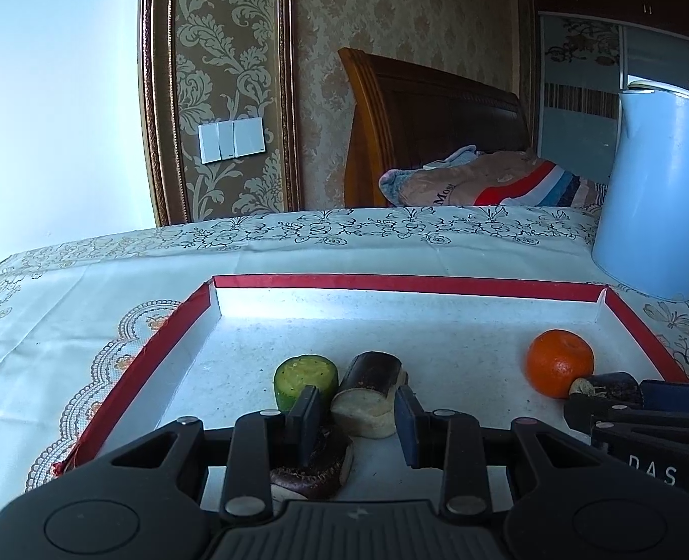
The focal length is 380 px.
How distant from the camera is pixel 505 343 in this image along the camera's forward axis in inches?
9.58

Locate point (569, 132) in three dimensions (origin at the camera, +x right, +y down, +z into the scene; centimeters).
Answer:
(206.4, -141.3, 287.0)

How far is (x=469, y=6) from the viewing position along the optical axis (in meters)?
1.545

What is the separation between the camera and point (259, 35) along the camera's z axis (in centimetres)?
77.1

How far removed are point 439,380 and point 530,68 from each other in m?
3.094

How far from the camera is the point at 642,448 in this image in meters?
0.091

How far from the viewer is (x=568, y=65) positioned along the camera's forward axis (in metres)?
2.614

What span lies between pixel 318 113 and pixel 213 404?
1025 millimetres

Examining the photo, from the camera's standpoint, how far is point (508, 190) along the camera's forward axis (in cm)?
112.4

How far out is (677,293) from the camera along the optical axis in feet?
0.973

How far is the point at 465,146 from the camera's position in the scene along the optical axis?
1.509 meters

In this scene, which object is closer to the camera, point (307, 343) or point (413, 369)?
point (413, 369)

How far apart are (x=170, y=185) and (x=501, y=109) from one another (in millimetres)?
1970

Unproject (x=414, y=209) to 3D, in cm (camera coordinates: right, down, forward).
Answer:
(10.2, -10.5, 54.4)

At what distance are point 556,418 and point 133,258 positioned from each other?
0.459 m

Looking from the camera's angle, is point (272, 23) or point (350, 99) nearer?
point (272, 23)

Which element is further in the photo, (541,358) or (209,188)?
(209,188)

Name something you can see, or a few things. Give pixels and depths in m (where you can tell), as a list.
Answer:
- orange (560,363): 0.183 m
- pale blue kettle (664,195): 0.280 m
- red-rimmed white tray (412,284): 0.270 m
- green cucumber chunk (306,380)
